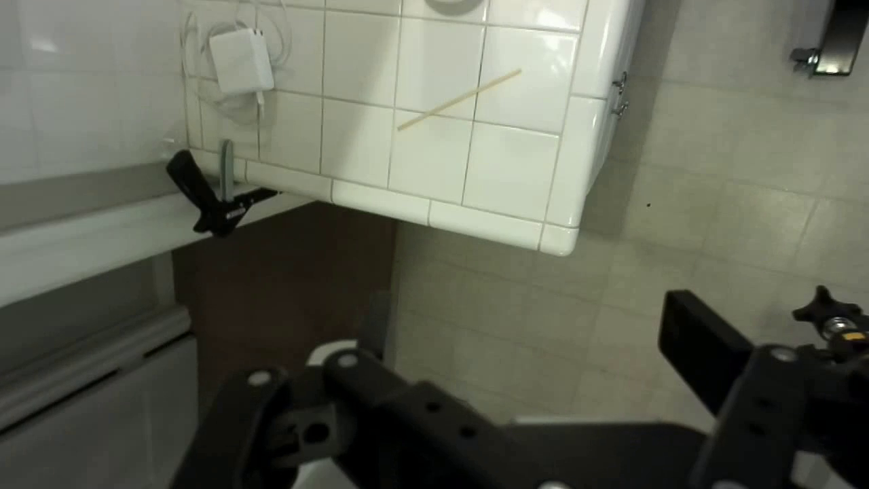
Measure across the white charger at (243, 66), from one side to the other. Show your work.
Physical span ≈ 8.2 cm
Edges: (235, 31), (249, 92)
Span in pixels = √((249 − 235)² + (92 − 31)²) = 63 px
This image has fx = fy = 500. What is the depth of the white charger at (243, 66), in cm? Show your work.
Distance from the camera = focal length × physical span ÷ span in pixels = 500 × 8.2 ÷ 63 = 65.1 cm
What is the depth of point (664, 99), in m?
1.286
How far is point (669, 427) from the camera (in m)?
0.096
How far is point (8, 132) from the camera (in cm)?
56.9
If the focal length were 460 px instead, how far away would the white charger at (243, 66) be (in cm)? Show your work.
Distance from the camera = focal length × physical span ÷ span in pixels = 460 × 8.2 ÷ 63 = 59.9 cm
